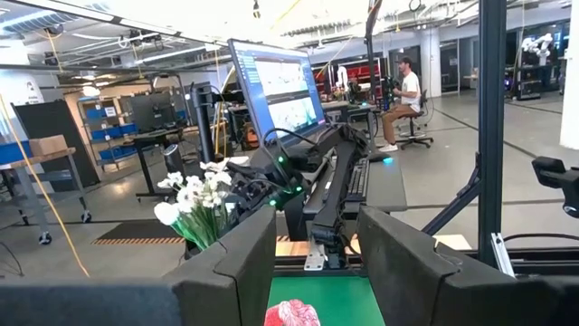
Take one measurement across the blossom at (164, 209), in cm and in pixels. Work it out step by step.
Real size ≈ 4.7 cm
Edges: (158, 203), (176, 221)
Size in the image = √((176 − 158)² + (221 − 203)²) = 25 px
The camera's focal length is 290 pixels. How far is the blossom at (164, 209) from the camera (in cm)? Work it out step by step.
Distance from the camera = focal length × real size / size in the image = 290 × 4.7 / 25 = 54.5 cm
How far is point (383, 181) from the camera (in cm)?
117.4
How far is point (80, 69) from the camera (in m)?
5.135
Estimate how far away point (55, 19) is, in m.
3.912
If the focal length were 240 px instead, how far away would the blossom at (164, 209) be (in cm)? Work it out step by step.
Distance from the camera = focal length × real size / size in the image = 240 × 4.7 / 25 = 45.1 cm
